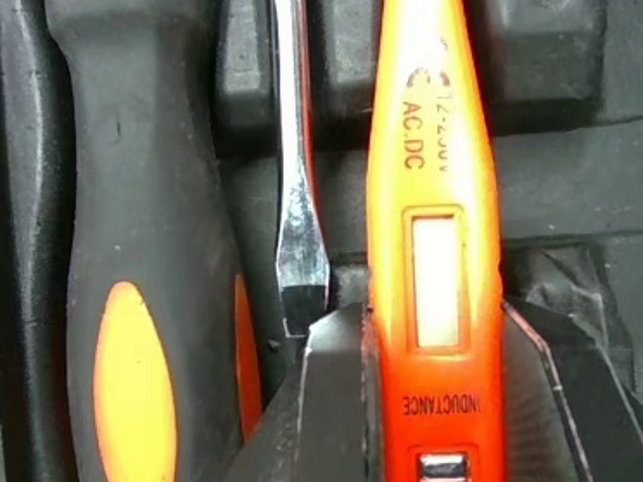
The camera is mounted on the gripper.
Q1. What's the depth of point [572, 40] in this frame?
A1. About 9.3 cm.

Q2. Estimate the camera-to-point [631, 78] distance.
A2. About 10.9 cm.

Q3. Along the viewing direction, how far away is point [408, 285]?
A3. Depth: 9.1 cm.

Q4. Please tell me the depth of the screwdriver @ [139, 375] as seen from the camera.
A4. Its depth is about 9.3 cm.

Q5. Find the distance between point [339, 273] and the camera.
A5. 10.6 cm from the camera.

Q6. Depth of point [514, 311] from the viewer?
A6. About 8.8 cm.

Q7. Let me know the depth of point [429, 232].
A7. 9.2 cm or so.

